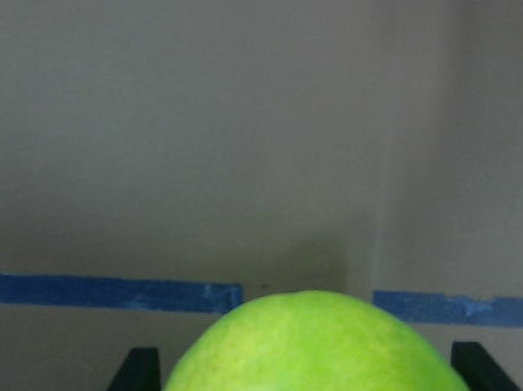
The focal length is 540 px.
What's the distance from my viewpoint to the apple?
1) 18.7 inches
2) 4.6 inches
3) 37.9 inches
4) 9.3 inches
2) 4.6 inches
